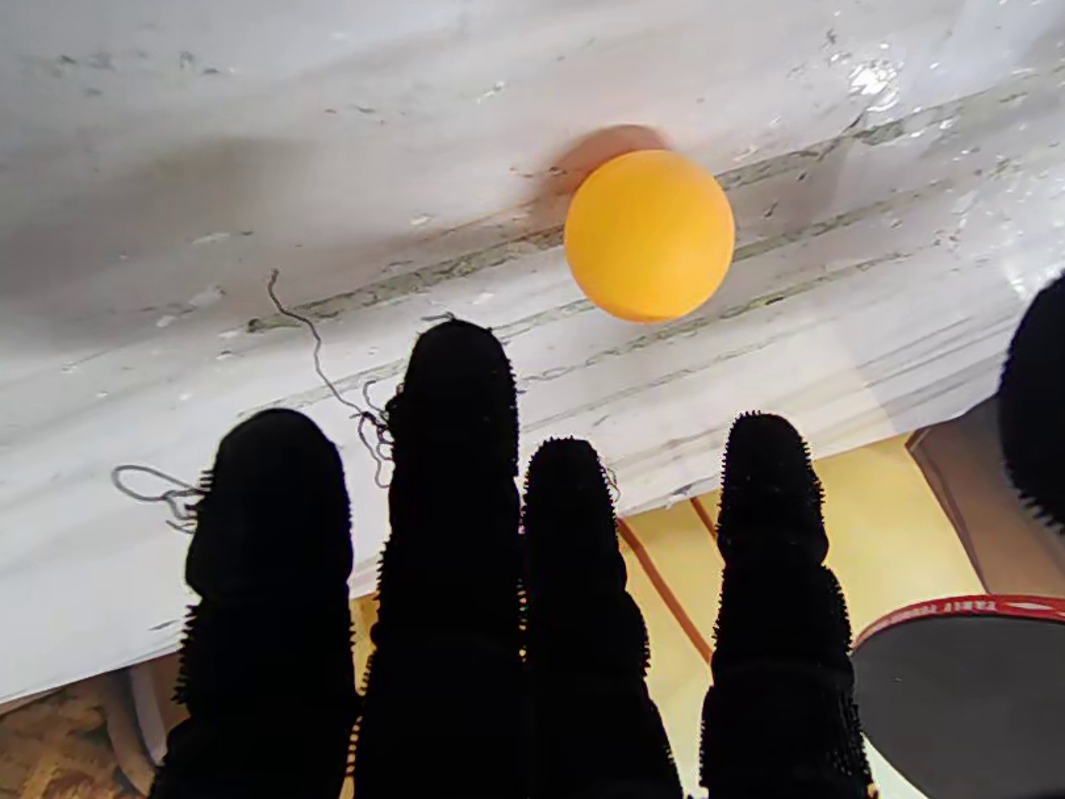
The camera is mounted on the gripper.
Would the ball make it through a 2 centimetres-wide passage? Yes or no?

no

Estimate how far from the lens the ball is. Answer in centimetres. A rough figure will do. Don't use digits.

fifteen centimetres

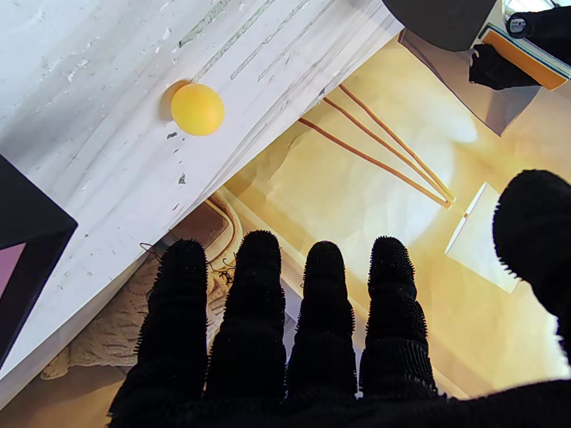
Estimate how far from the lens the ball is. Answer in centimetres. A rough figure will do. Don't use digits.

twenty-four centimetres

